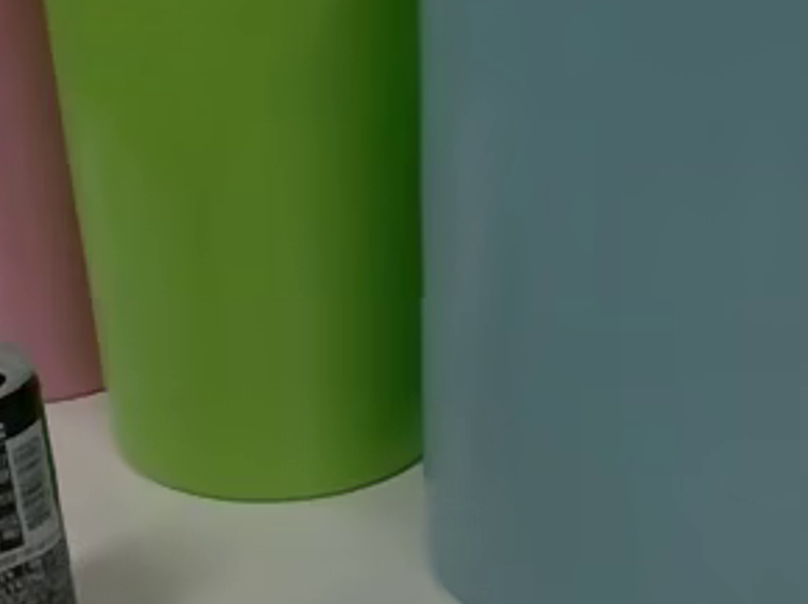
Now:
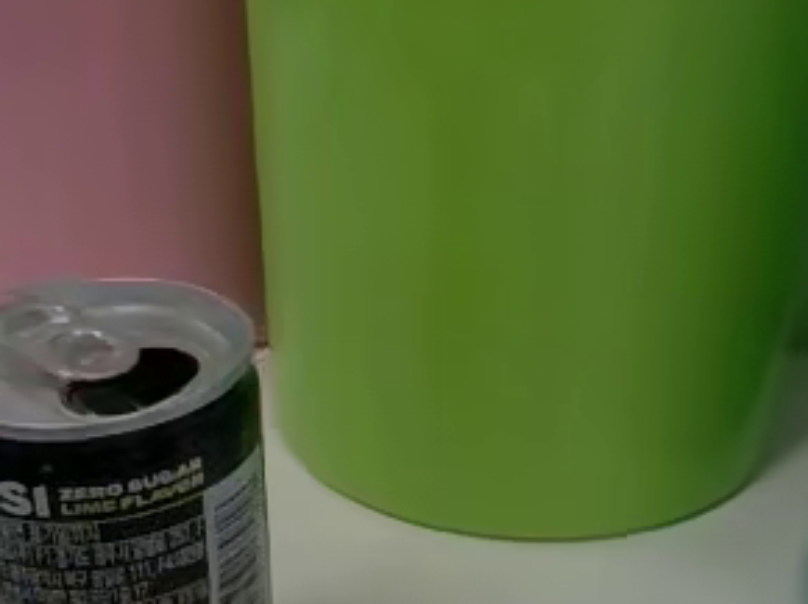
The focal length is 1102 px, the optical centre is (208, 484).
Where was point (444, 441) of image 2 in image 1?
[202, 437]
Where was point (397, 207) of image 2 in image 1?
[157, 289]
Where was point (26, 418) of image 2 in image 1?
out of view
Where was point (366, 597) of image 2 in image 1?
[153, 537]
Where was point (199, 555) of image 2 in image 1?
[6, 476]
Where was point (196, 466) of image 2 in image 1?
[0, 427]
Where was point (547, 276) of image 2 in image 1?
[248, 329]
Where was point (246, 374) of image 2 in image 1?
[30, 378]
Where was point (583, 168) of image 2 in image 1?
[259, 264]
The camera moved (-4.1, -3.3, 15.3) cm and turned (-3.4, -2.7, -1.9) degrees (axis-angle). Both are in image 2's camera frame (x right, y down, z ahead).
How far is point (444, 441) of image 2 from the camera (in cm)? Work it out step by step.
Match in image 1: (202, 437)
Lens distortion: small
Corrected for the turn = (202, 437) rotated by (3.4, 2.7, 1.9) degrees = (257, 372)
Parallax in x = 257 - 444 = -187 px
Pixels from centre = 257 - 208 = 49 px
Depth = (focal length * move right - pixels from centre * move ahead) / parallax = (1102 * (-4.1) - 49 * 15.3) / (-187) = (-4518.2 - 749.7) / (-187) = -5267.9 / (-187) = 28.2 cm
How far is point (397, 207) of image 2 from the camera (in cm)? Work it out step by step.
Match in image 1: (157, 289)
Lens distortion: small
Corrected for the turn = (157, 289) rotated by (3.4, 2.7, 1.9) degrees = (216, 220)
Parallax in x = 216 - 397 = -181 px
Pixels from centre = 216 - 208 = 8 px
Depth = (focal length * move right - pixels from centre * move ahead) / parallax = (1102 * (-4.1) - 8 * 15.3) / (-181) = (-4518.2 - 122.4) / (-181) = -4640.6 / (-181) = 25.6 cm
